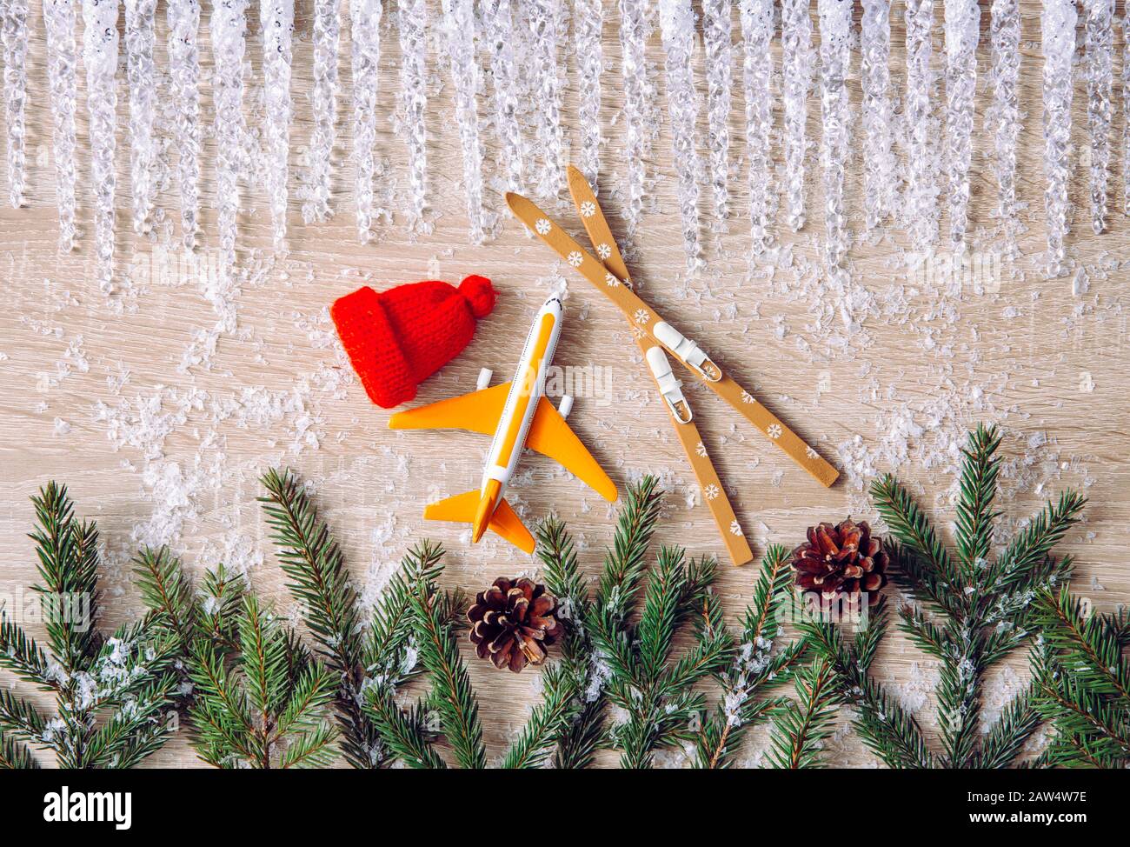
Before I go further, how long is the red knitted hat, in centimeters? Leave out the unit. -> 7.3
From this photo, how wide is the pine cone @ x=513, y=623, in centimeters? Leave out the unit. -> 4.1
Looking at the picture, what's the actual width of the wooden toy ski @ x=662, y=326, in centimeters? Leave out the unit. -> 1.1
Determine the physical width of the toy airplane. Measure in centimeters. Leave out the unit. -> 10.7
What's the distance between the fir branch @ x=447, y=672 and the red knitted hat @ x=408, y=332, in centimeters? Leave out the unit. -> 15.8
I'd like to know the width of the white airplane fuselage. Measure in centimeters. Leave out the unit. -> 1.4
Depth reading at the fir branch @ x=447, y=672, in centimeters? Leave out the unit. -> 50.7
